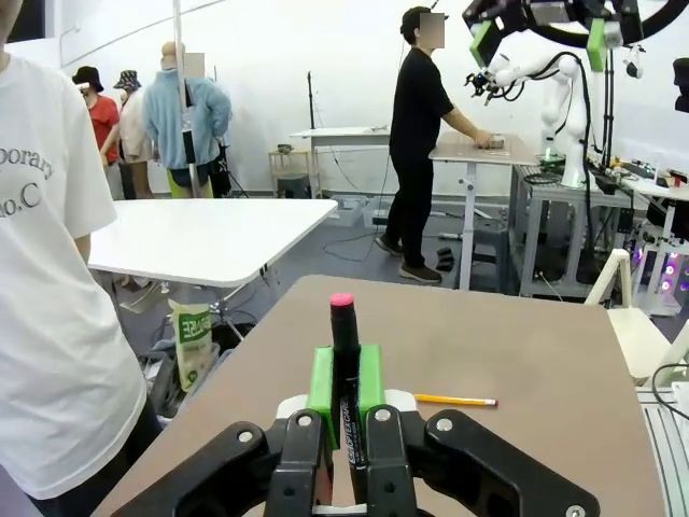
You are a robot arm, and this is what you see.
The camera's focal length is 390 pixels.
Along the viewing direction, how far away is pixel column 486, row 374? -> 503 millimeters
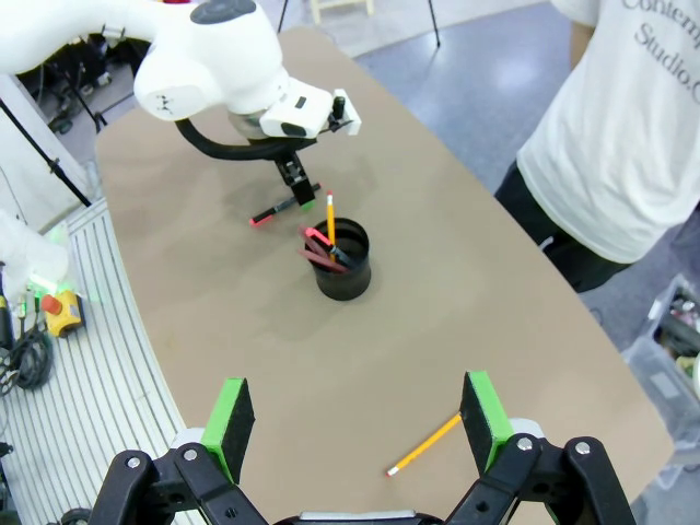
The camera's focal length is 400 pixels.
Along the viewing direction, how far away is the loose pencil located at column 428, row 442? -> 484 millimeters
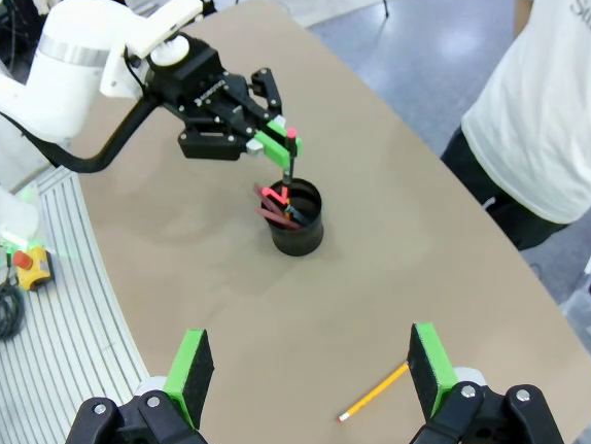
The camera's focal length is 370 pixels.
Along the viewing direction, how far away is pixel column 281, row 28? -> 819 millimeters
